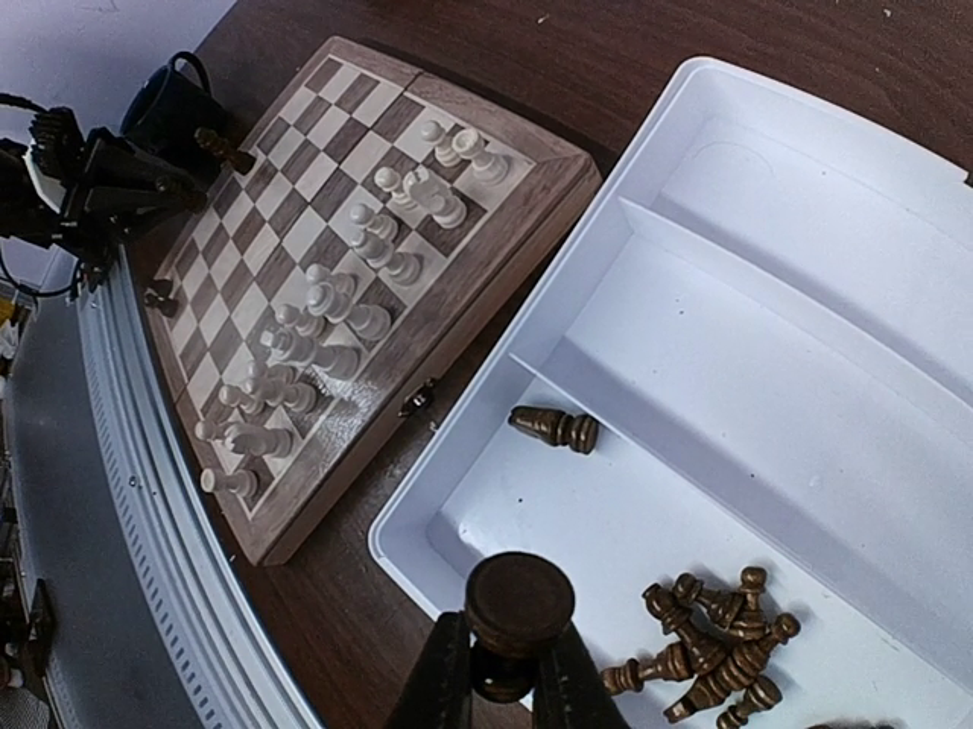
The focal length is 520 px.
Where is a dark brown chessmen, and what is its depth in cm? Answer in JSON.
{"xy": [558, 429], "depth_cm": 21.0}
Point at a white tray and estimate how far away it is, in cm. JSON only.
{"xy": [754, 304], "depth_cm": 19.9}
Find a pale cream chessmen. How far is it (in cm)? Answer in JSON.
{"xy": [488, 166], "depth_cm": 23.6}
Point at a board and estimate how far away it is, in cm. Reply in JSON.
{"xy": [350, 117], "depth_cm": 31.1}
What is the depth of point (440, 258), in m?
0.248
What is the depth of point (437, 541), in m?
0.235
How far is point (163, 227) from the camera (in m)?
0.456
